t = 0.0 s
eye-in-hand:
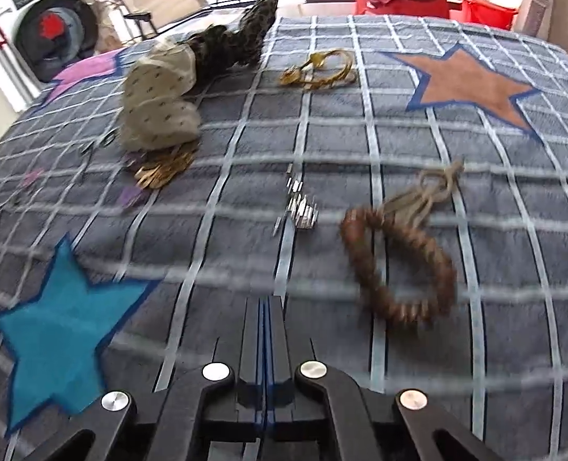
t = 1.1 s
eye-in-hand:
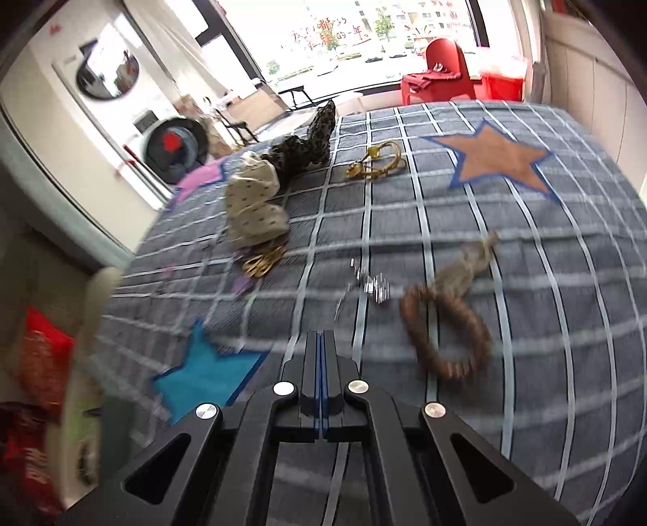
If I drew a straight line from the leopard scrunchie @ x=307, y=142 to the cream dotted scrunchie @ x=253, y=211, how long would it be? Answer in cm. It comes to 9.2 centimetres.
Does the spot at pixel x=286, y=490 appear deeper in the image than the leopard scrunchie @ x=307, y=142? No
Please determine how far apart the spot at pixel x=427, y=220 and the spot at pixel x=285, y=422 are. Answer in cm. That's roughly 15.9 centimetres.
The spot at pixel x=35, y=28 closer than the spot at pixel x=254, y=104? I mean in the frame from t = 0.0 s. No
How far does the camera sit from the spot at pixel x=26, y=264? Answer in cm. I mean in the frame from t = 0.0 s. About 16.9 centimetres.
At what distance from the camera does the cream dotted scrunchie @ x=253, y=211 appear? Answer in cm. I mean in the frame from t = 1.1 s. 20.4 centimetres from the camera.
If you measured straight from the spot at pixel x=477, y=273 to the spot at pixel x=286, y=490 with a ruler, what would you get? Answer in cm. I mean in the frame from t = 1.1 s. Best guess: 17.0 centimetres.
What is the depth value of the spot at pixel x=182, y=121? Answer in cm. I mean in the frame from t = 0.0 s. 19.9 centimetres.
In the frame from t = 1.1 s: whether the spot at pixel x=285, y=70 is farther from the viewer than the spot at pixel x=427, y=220 Yes
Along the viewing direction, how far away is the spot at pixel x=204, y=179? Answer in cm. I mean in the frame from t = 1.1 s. The spot at pixel x=204, y=179 sits about 41.4 centimetres away.
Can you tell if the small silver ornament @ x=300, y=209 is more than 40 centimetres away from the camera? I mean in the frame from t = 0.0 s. No
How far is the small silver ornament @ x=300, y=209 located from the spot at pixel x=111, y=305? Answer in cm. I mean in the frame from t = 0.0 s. Around 10.8 centimetres, point to point.
